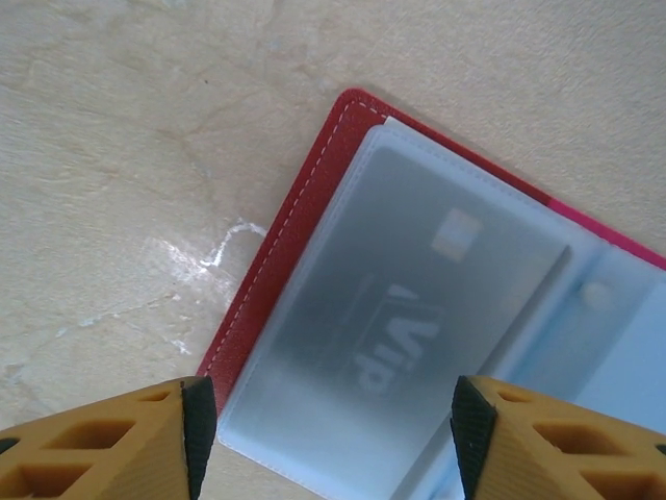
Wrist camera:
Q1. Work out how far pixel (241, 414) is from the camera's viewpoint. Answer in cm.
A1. 11.5 centimeters.

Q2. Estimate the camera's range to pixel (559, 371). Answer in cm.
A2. 10.3 centimeters.

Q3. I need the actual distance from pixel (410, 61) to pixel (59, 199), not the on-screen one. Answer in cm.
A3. 10.7 centimeters.

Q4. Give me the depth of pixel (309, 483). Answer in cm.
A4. 12.0 centimeters.

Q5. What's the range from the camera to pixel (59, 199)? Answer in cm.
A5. 12.0 centimeters.

